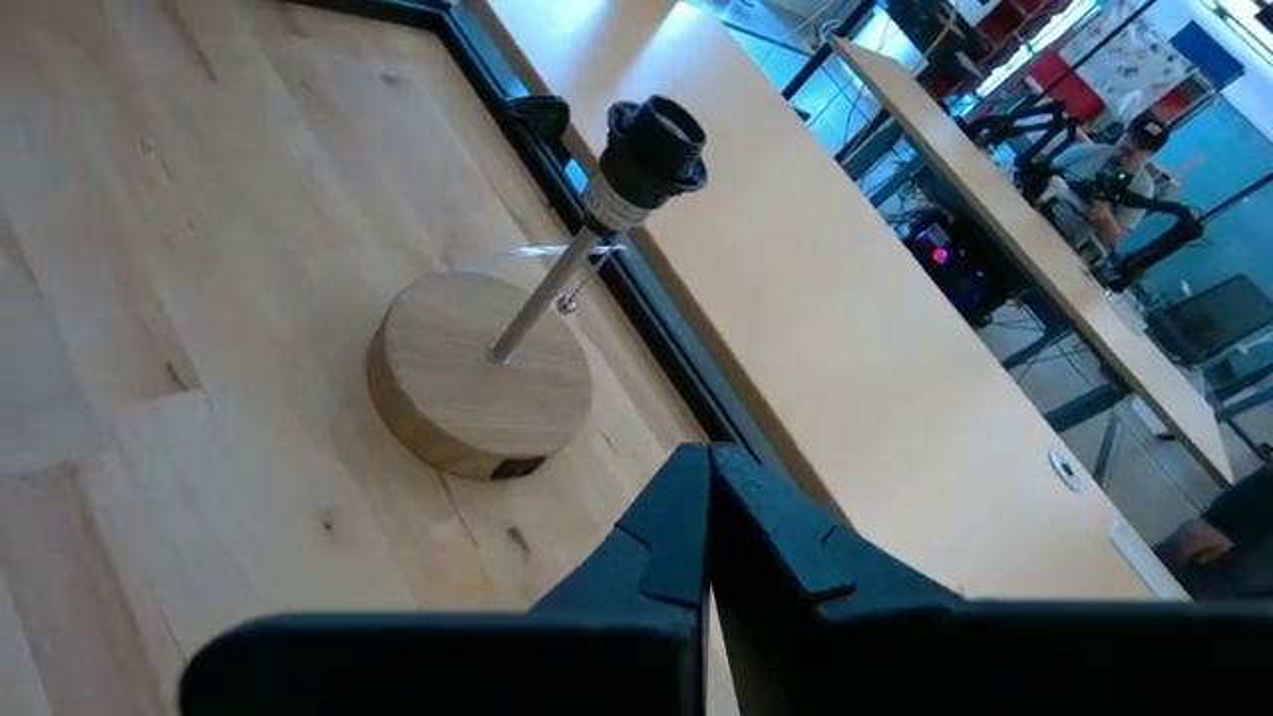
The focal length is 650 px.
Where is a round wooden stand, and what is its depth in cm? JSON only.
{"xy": [484, 416], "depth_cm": 37.5}
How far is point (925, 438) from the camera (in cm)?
82.0
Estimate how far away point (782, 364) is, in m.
0.71
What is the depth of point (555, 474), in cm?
42.3
